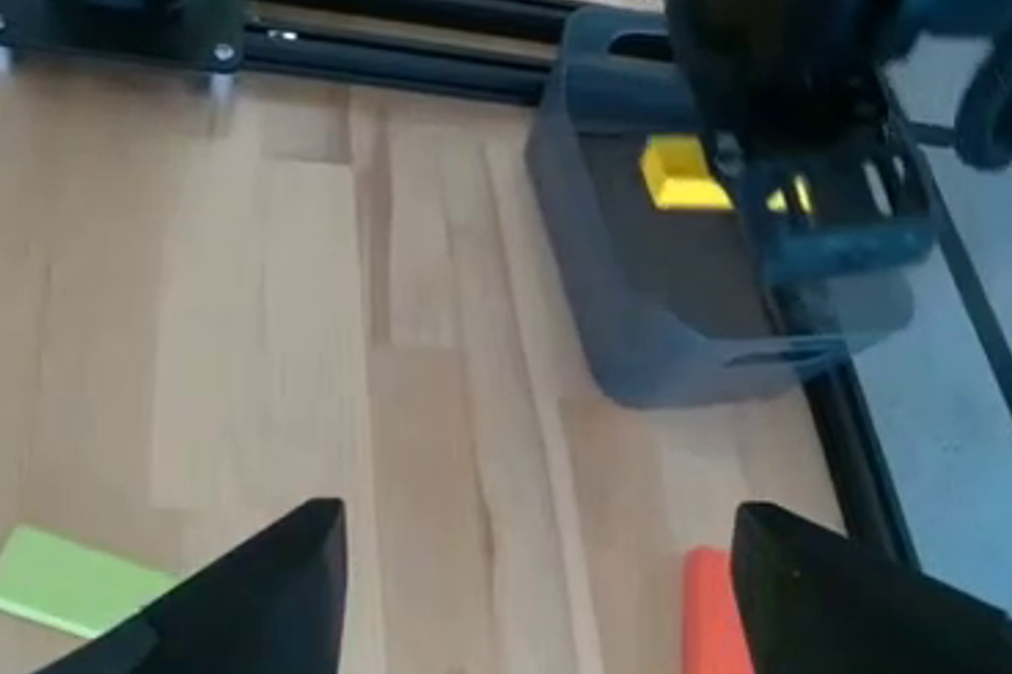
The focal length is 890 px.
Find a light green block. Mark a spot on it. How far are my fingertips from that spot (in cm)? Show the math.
Where the fingertips would meet: at (537, 556), depth ~ 10.9 cm
Light green block: at (59, 584), depth ~ 32.6 cm
Ahead = object depth - fingertip depth = 32.6 - 10.9 = 21.7 cm
Right of the fingertips ~ -15.5 cm
Down from the fingertips ~ 4.8 cm
Distance = sqrt(ahead**2 + right**2 + down**2) = sqrt(21.7**2 + (-15.5)**2 + 4.8**2) = 27.1 cm
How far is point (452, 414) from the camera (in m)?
0.42
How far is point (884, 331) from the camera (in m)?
0.41
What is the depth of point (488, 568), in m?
0.39
